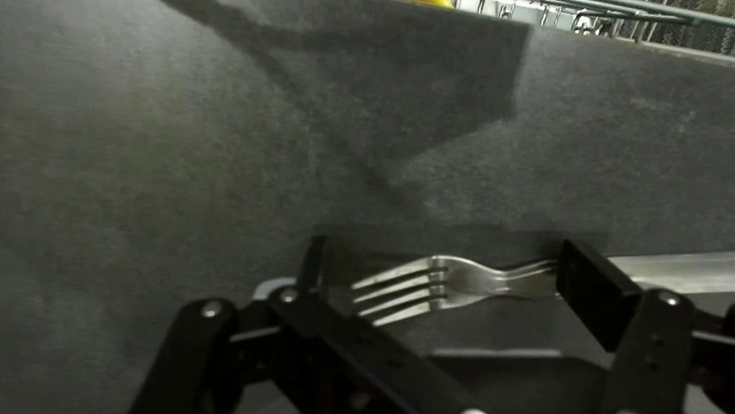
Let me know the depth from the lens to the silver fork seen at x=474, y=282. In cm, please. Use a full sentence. In camera coordinates, the silver fork seen at x=474, y=282 has a depth of 16.9 cm.
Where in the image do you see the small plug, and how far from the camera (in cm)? I can't answer that: there isn't a small plug in the photo.
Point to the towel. This photo doesn't show any towel.
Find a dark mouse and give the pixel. I can't find the dark mouse in this picture.
